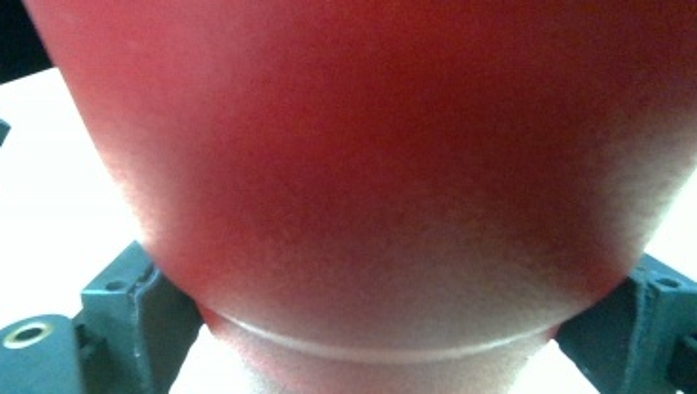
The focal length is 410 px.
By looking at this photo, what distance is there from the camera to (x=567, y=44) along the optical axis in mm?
30

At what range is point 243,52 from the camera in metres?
0.031

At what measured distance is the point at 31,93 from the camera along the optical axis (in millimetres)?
404

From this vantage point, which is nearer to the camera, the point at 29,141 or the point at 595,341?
the point at 595,341

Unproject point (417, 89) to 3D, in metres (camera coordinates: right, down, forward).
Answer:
(0.005, -0.008, 0.031)

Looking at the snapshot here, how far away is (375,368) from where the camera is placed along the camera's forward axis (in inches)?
2.30

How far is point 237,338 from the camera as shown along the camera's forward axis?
0.065m

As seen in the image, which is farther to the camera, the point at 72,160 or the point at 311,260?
the point at 72,160

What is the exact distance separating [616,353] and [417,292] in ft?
0.167

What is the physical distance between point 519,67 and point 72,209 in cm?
30.7

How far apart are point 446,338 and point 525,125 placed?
0.028 metres

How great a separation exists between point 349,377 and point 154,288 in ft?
0.116

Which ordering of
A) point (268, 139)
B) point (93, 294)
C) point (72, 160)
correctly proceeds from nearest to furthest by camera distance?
point (268, 139), point (93, 294), point (72, 160)

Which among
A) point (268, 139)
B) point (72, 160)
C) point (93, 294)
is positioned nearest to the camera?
point (268, 139)

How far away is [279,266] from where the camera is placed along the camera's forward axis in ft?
0.148

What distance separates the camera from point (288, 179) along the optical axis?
3.7 centimetres

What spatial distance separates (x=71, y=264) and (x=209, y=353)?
0.110 m

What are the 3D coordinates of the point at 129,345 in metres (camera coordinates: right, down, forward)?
(-0.035, 0.024, 0.065)

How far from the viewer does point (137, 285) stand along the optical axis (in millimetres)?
66

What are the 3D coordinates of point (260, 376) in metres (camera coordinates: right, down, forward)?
(-0.015, 0.030, 0.069)

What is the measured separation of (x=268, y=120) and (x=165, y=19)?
0.011 metres

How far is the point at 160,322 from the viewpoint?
0.229 ft
